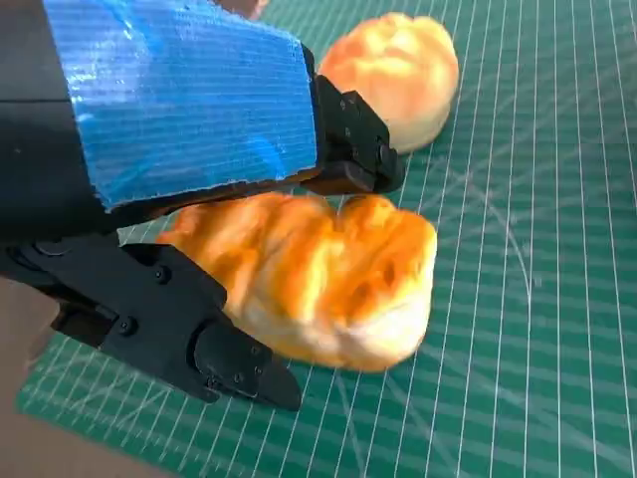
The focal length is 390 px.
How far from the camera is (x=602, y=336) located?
5.32 inches

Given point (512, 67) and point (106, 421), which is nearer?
point (106, 421)

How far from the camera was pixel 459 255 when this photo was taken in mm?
165

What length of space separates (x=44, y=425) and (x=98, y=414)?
1.05 inches

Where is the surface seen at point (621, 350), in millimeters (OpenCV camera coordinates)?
(104, 37, 131)

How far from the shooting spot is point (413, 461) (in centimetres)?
12.9

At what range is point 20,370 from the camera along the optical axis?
18.9 cm

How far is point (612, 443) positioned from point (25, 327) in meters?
0.259

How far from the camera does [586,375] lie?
0.130m

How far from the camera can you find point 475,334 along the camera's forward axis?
146mm

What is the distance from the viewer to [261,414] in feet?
0.490

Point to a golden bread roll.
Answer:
(328, 284)

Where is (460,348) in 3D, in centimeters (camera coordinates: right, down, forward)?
(5.3, 4.0, 14.5)

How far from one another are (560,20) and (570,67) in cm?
4.6

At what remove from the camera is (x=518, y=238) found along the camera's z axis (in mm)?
162

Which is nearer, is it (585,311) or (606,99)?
(585,311)

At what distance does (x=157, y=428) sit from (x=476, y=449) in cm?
12.0

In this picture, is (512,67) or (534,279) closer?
(534,279)
